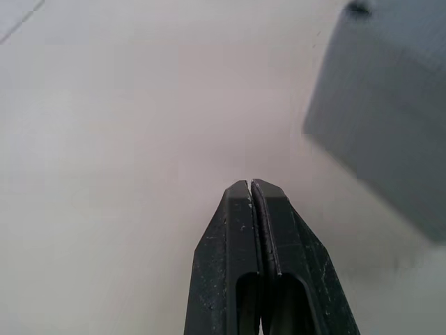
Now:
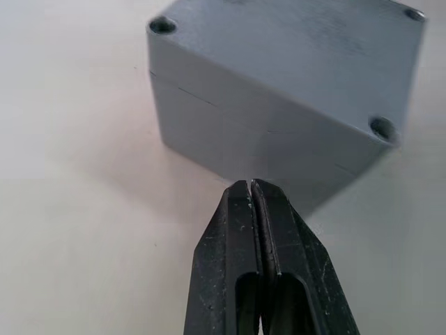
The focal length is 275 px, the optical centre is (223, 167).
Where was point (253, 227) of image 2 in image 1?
on the gripper
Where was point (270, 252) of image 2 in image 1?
on the gripper
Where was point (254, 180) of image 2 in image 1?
on the gripper
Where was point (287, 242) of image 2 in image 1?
on the gripper
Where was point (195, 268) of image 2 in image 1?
on the gripper
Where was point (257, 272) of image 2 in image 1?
on the gripper
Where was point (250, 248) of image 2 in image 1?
on the gripper
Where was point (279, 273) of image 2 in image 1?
on the gripper
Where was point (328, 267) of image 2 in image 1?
on the gripper
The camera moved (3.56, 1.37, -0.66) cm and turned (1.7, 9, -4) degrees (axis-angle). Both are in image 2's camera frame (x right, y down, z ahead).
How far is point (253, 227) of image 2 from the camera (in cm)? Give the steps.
Same point in image 1: it moves with the camera, so can't triangulate
Estimated depth: about 6.6 cm
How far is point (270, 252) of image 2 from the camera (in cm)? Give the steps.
Same point in image 1: it moves with the camera, so can't triangulate
Estimated depth: about 6.0 cm
